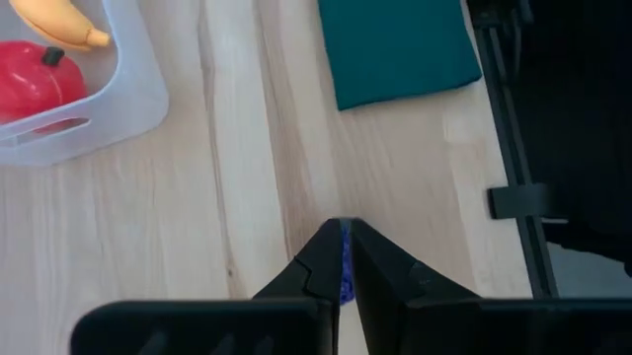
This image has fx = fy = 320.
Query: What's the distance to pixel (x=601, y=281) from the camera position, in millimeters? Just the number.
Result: 239
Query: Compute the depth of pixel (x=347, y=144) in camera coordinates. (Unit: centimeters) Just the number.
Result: 24.5
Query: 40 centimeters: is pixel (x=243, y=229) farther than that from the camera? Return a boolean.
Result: false
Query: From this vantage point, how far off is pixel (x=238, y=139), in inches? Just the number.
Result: 9.8
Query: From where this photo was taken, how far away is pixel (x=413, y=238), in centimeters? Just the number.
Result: 23.4
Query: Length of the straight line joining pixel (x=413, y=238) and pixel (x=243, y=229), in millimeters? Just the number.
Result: 124
